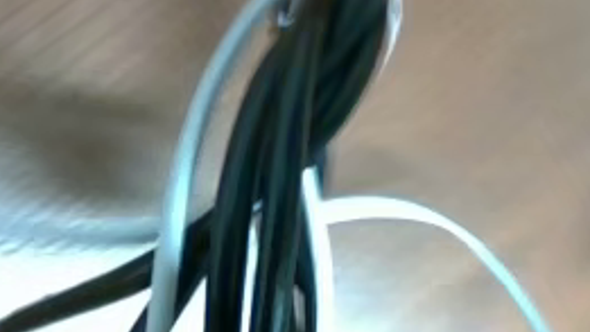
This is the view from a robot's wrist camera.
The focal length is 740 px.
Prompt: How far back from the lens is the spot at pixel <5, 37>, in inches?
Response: 7.0 inches

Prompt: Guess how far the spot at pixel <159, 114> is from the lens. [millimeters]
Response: 199 millimeters

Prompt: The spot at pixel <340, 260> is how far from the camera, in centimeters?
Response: 23.6 centimeters

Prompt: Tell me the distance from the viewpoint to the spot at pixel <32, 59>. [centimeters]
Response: 18.1 centimeters

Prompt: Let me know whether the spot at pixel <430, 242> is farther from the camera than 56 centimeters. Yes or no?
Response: no

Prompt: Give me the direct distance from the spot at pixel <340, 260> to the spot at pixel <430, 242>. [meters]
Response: 0.036 meters

